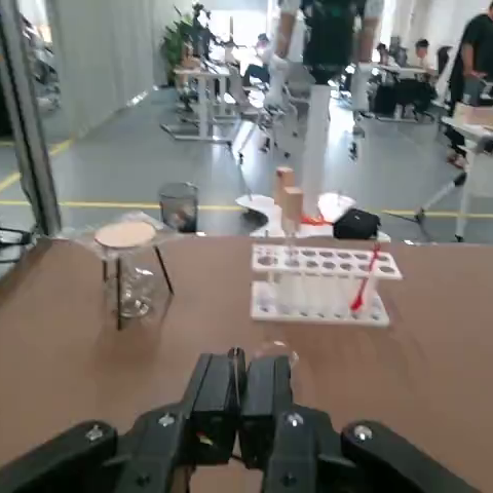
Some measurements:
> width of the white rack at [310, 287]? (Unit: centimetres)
11.8
